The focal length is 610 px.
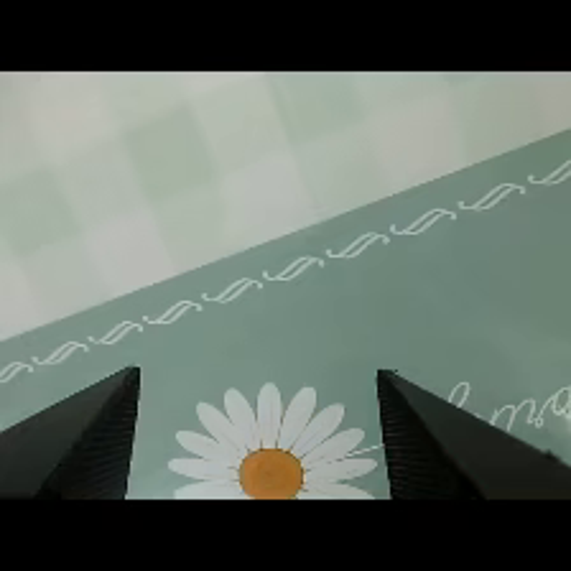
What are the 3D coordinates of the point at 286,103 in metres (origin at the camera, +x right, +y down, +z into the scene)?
(0.010, -0.092, 0.294)

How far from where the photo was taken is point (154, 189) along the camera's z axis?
311mm

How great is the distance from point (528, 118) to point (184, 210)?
17.2cm

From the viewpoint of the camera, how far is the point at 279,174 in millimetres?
304

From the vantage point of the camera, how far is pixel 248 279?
321 mm

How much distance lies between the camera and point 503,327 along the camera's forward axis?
0.319 metres

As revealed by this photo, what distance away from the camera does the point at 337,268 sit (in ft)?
1.039

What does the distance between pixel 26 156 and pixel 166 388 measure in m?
0.143

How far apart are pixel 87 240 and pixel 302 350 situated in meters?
0.127

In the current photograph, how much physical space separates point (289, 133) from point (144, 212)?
8.4cm

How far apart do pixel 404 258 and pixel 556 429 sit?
0.425ft

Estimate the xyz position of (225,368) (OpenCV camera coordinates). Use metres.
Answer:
(-0.022, 0.040, 0.337)

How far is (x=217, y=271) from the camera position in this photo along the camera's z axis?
0.321 m

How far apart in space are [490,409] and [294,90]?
198 mm

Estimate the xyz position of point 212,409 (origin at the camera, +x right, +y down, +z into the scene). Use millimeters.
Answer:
(-30, 64, 344)

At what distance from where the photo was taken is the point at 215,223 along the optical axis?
1.029ft

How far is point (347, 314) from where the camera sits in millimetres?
323

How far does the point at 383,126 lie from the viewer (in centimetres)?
29.4
